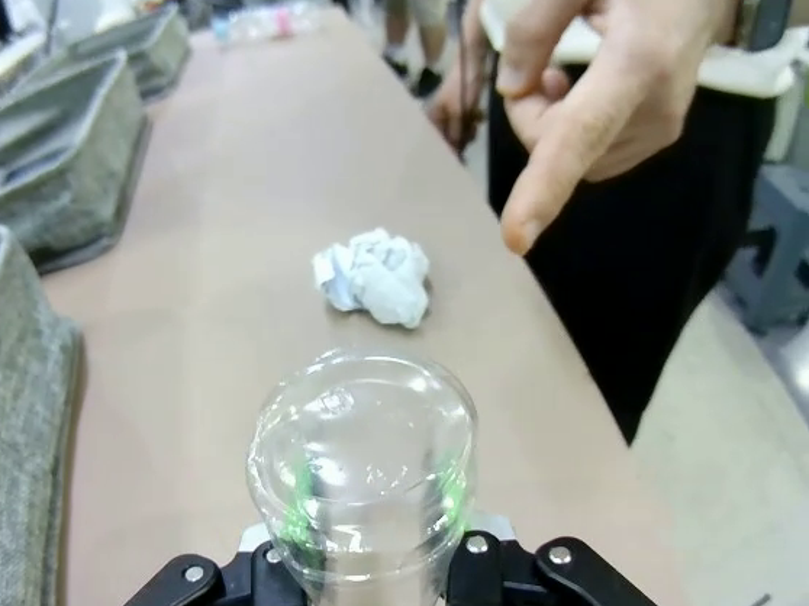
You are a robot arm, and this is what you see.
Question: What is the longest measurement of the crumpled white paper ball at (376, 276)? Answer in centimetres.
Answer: about 6.4 cm

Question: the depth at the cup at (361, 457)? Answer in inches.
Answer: about 4.2 in

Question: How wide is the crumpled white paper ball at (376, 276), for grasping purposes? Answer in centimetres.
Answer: about 4.3 cm

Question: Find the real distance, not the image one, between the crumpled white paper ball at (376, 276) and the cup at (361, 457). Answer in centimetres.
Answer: about 17.4 cm

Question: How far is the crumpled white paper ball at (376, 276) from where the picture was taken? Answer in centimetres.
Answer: about 26.8 cm

